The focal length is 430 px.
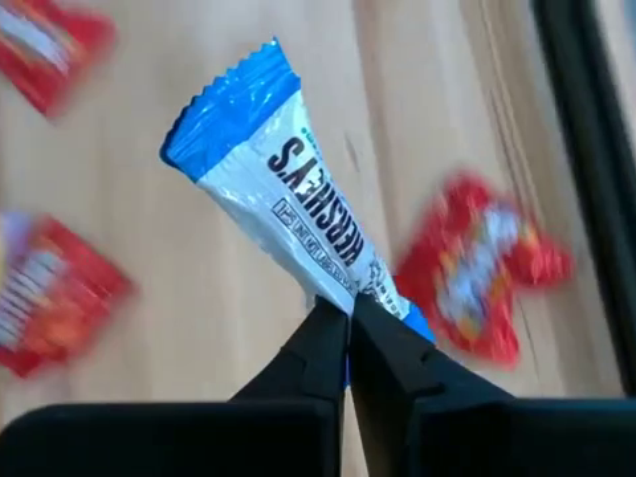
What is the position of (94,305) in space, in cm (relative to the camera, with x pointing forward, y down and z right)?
(22.9, 3.6, -12.1)

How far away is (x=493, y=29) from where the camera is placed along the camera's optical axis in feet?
0.77

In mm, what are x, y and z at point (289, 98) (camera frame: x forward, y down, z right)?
(83, -27, -6)

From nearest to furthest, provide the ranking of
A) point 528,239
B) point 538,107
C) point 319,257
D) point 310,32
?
point 319,257, point 528,239, point 538,107, point 310,32

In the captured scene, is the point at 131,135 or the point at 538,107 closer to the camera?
the point at 538,107

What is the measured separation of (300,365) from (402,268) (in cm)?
15.8

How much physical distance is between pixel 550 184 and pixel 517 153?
2.3cm

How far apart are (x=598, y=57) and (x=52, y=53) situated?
29.8 cm

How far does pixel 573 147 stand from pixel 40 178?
296 mm

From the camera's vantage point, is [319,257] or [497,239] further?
[497,239]

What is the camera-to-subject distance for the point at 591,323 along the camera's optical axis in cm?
20.5

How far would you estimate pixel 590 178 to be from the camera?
0.683 feet

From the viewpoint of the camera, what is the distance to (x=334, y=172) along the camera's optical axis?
0.23 meters

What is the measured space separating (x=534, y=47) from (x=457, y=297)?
0.14 metres

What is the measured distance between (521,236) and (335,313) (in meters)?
0.14

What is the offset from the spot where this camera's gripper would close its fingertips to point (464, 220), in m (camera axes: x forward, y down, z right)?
(0.104, -0.027, 0.064)

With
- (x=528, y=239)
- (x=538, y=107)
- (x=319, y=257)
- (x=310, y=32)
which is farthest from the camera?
(x=310, y=32)

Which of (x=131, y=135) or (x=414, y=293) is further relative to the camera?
(x=131, y=135)

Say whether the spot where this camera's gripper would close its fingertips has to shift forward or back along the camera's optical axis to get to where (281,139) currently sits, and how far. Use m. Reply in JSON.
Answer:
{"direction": "back", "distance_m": 0.025}

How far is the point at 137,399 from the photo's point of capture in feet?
0.74

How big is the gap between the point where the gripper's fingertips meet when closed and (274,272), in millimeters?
123

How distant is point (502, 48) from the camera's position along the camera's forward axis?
232 millimetres

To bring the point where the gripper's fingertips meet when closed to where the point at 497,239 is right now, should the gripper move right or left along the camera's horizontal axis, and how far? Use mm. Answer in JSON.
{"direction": "right", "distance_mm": 77}

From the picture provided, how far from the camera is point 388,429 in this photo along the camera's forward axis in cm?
6.9

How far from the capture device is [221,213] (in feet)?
0.77

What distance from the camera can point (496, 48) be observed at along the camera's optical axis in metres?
0.23

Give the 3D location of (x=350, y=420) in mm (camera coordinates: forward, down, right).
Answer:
(212, 90, 16)
